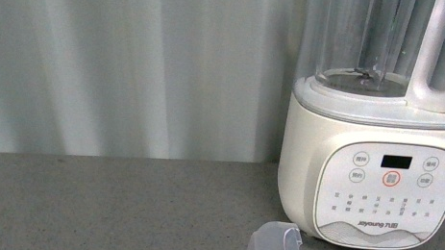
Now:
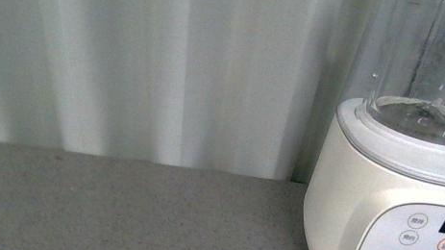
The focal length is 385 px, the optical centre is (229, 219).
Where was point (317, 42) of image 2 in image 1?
[275, 33]
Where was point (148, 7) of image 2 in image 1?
[126, 19]
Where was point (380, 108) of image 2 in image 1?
[327, 76]
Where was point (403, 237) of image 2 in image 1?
[352, 176]
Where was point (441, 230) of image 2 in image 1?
[382, 165]
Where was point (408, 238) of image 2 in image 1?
[357, 176]
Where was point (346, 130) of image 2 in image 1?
[298, 96]
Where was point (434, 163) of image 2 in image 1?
[370, 110]
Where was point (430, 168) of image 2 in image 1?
[365, 114]
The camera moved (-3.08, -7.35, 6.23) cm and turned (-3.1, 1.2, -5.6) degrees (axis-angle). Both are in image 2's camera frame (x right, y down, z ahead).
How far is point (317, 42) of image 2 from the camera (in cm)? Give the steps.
Match in image 1: (275, 33)
Lens distortion: small
Corrected for the turn = (275, 33) rotated by (3.1, -1.2, 5.6) degrees = (287, 12)
Shift in x = 287 - 317 = -30 px
Pixels from centre = 287 - 229 = 58 px
Depth = (focal length * move right - pixels from centre * move ahead) / shift = (385 * (-3.08) - 58 * 6.23) / (-30) = (-1185.8 - 361.34) / (-30) = -1547.14 / (-30) = 51.6 cm
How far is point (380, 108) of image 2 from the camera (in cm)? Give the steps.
Match in image 1: (327, 76)
Lens distortion: small
Corrected for the turn = (327, 76) rotated by (3.1, -1.2, 5.6) degrees = (335, 63)
Shift in x = 335 - 380 = -45 px
Pixels from centre = 335 - 229 = 106 px
Depth = (focal length * move right - pixels from centre * move ahead) / shift = (385 * (-3.08) - 106 * 6.23) / (-45) = (-1185.8 - 660.38) / (-45) = -1846.18 / (-45) = 41.0 cm
